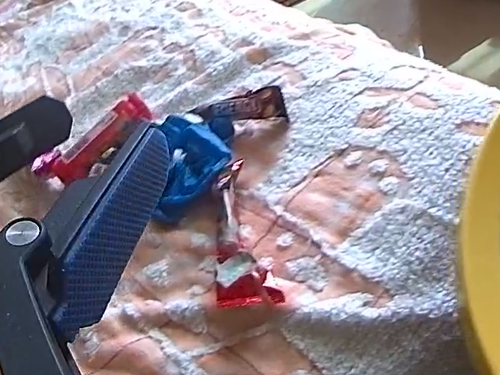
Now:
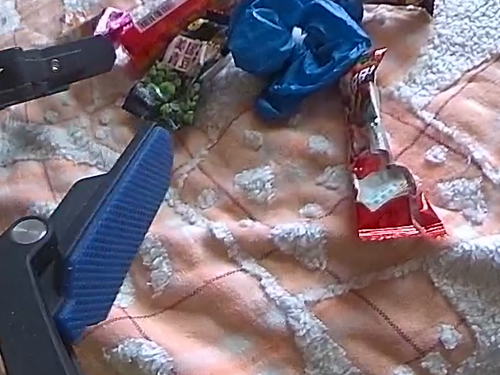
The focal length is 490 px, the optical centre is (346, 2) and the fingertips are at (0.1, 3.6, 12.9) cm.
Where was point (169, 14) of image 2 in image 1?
[87, 146]
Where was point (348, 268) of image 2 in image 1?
[223, 331]
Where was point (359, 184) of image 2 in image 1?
[220, 268]
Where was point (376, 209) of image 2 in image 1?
[228, 286]
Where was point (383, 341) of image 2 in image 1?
out of view
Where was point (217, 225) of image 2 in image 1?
[129, 306]
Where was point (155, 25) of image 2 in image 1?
[77, 157]
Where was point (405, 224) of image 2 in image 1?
[252, 296]
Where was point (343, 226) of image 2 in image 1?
[214, 300]
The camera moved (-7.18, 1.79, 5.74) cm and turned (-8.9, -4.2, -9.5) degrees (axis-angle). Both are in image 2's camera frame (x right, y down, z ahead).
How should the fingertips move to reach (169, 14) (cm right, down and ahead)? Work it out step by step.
In image 1: (87, 146)
Lens distortion: too large to triangulate
Depth by eye ≈ 27.5 cm
Right of the camera ≈ -10.4 cm
Down from the camera ≈ 0.7 cm
From the fingertips = (right, down, depth) - fingertips = (-10.4, 0.7, 27.5) - (0.1, 3.6, 12.9) = (-10.5, -2.9, 14.6) cm
Would closing now pinch that exact spot? no
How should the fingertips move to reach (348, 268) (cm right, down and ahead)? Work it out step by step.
In image 1: (223, 331)
Lens distortion: too large to triangulate
Depth by eye ≈ 17.2 cm
Right of the camera ≈ 0.1 cm
Down from the camera ≈ 10.4 cm
From the fingertips = (right, down, depth) - fingertips = (0.1, 10.4, 17.2) - (0.1, 3.6, 12.9) = (0.0, 6.8, 4.3) cm
Would closing now pinch that exact spot? no
